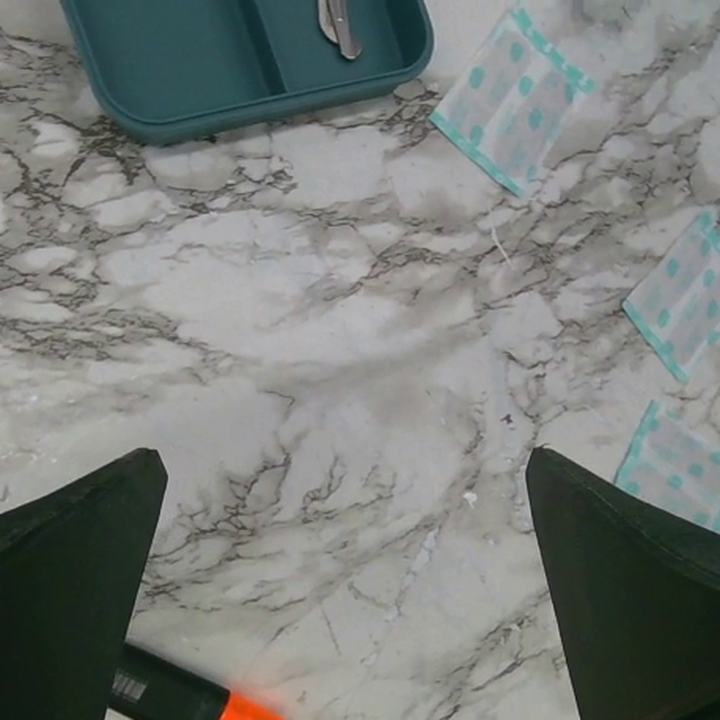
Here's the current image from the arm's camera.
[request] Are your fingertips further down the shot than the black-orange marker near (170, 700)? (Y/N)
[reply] N.
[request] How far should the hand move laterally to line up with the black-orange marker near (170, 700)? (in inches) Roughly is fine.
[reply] About 3in to the left.
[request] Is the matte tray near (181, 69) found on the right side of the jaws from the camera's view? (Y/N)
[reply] N
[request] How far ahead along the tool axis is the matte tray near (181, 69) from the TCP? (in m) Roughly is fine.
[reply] Something like 0.21m.
